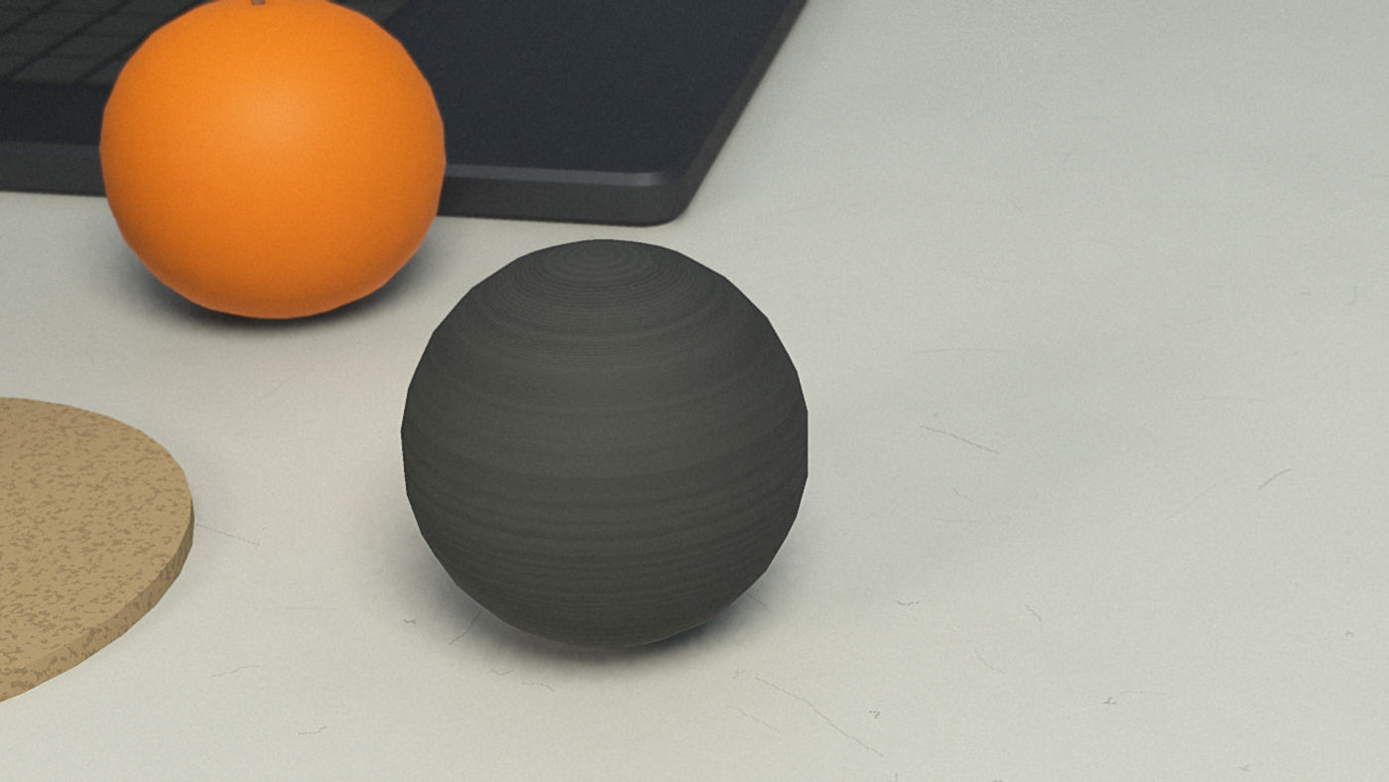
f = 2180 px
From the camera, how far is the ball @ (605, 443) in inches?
~10.8 inches.
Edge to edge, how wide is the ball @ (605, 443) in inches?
~2.1 inches.
